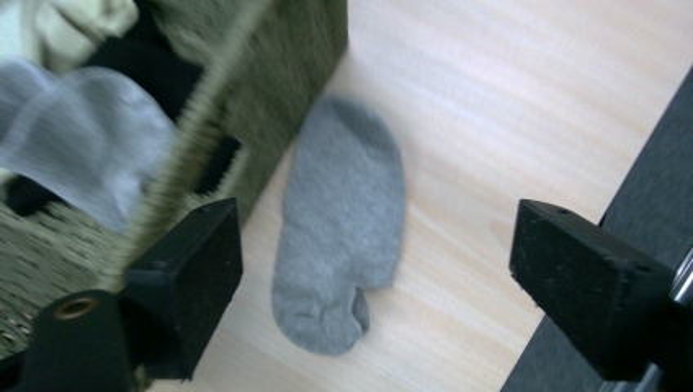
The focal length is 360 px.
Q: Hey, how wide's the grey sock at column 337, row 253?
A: 75 millimetres
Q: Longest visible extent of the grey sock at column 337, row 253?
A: 155 millimetres
